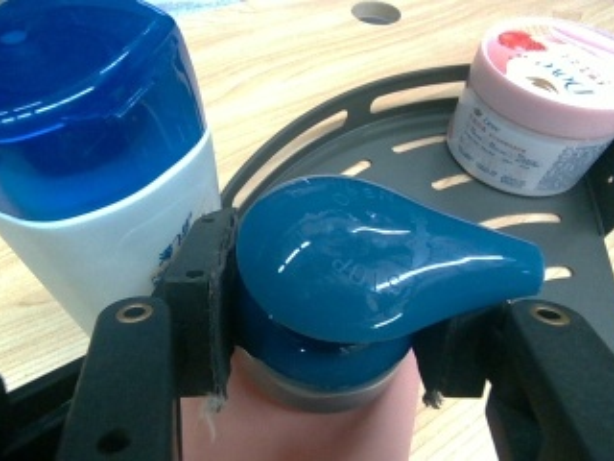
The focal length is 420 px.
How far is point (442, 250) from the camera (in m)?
0.072
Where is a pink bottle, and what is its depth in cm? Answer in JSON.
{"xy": [371, 260], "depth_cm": 6.9}
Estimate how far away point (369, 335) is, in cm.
6.7
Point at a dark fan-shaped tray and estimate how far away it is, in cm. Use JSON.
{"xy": [563, 241], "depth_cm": 25.0}
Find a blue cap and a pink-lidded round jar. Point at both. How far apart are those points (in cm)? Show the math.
Blue cap: pixel (64, 125), depth: about 6.0 cm
Pink-lidded round jar: pixel (553, 97), depth: about 21.9 cm
Offset in the image plane: about 18.5 cm
Depth offset = 21.9 - 6.0 = 15.9 cm
Total distance = sqrt(offset in the image plane^2 + depth offset^2) = sqrt(18.5^2 + 15.9^2) = 24.4 cm
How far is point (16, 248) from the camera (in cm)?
7.9
